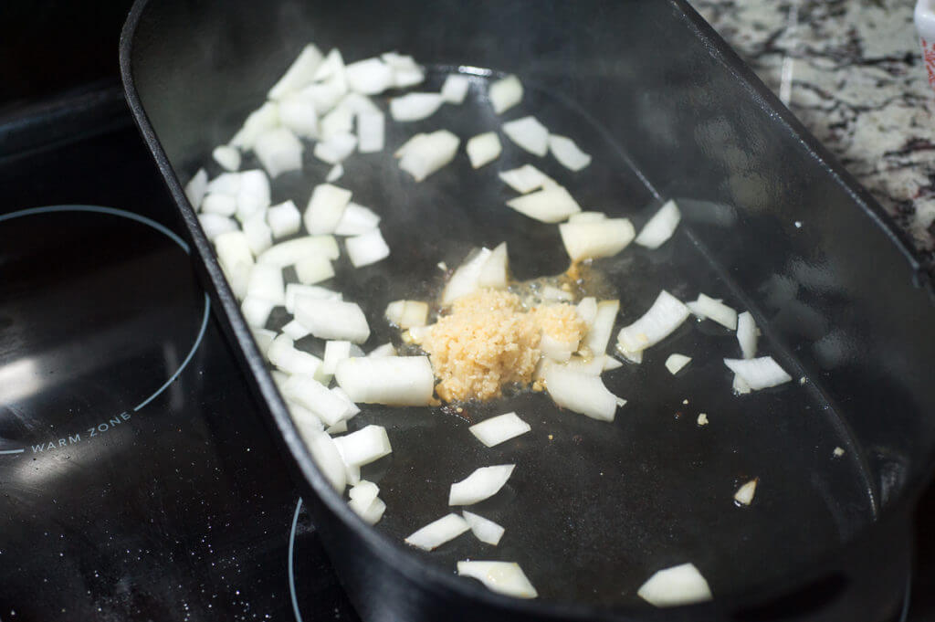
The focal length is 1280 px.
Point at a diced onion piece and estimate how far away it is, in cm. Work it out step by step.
Location: (387, 380)
Endpoints: (335, 376), (434, 384)
Apparent size = √((434 - 335)² + (384 - 376)²) = 99 px
Actual size ≈ 2.6 cm
Distance = focal length · actual size / apparent size = 1280 · 2.6 / 99 = 33.6 cm
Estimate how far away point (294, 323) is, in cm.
35.7
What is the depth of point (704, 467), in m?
0.33
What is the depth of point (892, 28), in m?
0.42
